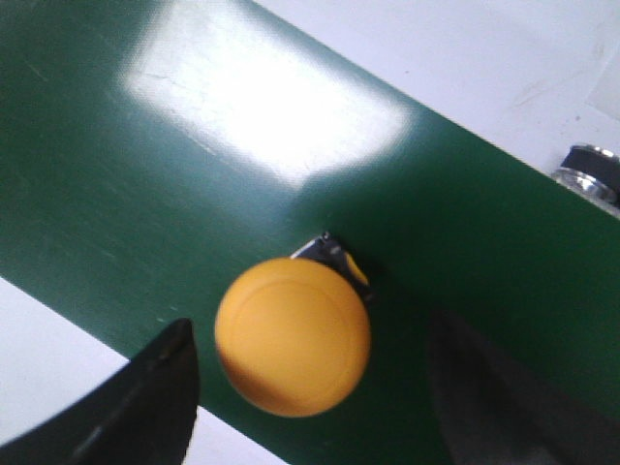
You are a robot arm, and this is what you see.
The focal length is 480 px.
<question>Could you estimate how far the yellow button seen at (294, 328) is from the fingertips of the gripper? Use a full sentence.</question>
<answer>The distance from the fingertips to the yellow button seen at (294, 328) is 0.3 inches.</answer>
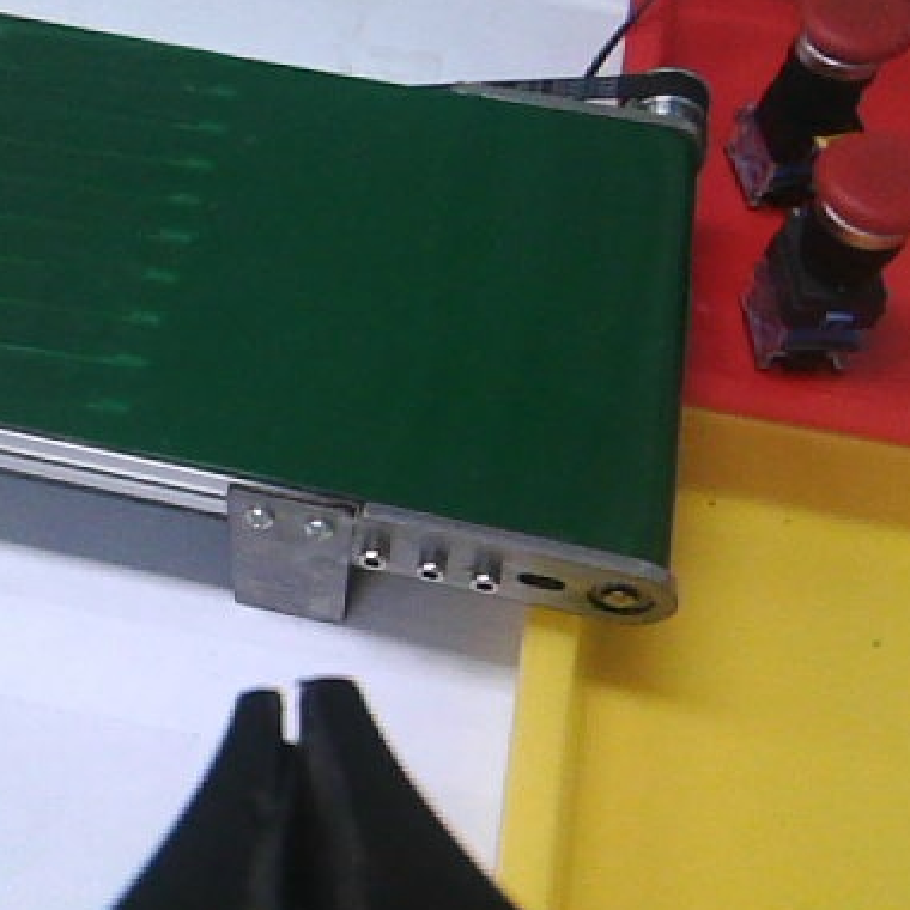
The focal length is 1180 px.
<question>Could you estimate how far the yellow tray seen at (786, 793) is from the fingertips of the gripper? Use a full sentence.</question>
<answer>The distance from the fingertips to the yellow tray seen at (786, 793) is 10.1 inches.</answer>
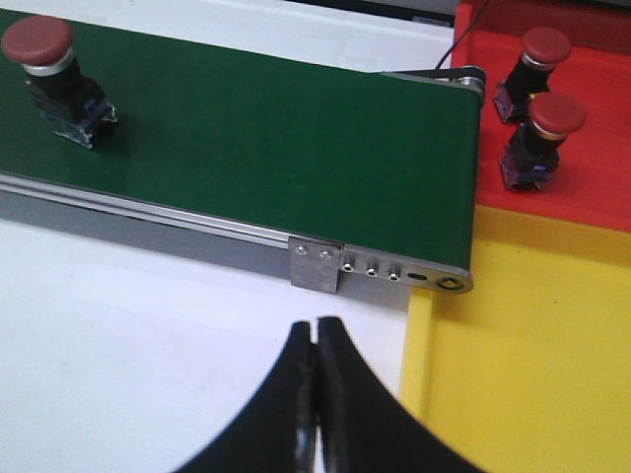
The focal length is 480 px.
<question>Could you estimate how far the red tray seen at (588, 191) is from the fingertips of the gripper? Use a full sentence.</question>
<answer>The distance from the fingertips to the red tray seen at (588, 191) is 14.3 inches.</answer>
